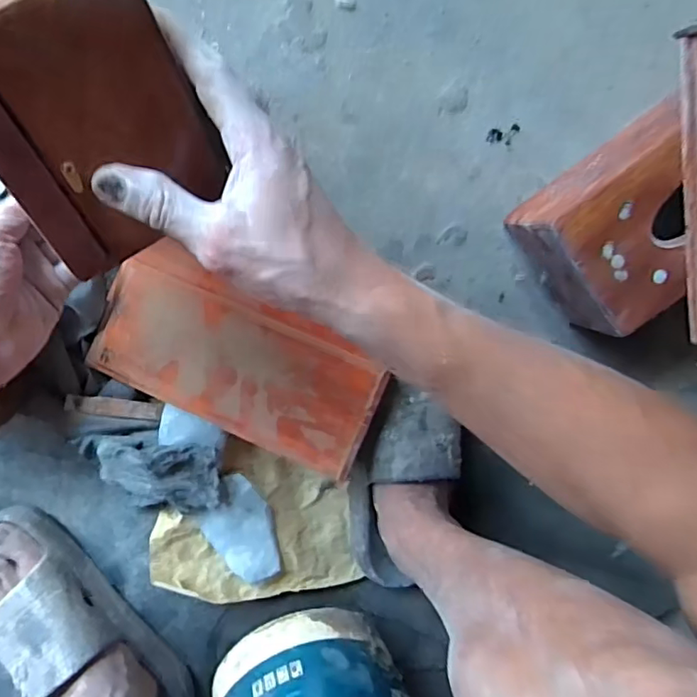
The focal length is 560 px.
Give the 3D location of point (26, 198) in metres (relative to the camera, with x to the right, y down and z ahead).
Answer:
(-0.145, -0.068, 0.228)

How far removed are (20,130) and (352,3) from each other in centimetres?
38.5

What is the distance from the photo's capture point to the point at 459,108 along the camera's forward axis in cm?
52.4

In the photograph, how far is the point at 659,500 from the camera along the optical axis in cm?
28.3

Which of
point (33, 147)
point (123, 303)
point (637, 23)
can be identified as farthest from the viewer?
point (637, 23)

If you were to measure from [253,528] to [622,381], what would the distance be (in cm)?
37.2

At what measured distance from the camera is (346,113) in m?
0.509

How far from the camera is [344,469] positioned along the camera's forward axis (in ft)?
1.629

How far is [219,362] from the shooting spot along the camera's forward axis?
485 mm

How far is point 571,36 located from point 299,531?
54.3 cm

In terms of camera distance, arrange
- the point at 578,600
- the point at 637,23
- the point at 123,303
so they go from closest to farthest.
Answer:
the point at 578,600, the point at 123,303, the point at 637,23

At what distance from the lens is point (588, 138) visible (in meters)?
0.557

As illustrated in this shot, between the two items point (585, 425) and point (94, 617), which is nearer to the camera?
point (585, 425)

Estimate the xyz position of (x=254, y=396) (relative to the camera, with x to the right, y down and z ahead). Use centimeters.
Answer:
(-8.5, 3.9, 48.7)

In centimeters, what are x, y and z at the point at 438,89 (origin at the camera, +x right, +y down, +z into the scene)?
(8.3, -24.9, 51.9)

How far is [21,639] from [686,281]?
649 mm

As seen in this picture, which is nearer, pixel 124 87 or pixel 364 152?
pixel 124 87

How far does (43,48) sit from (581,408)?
11.40 inches

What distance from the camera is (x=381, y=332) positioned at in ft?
0.883

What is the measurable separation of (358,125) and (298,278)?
0.317m

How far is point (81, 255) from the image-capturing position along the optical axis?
0.256m

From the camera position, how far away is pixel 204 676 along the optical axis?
597mm
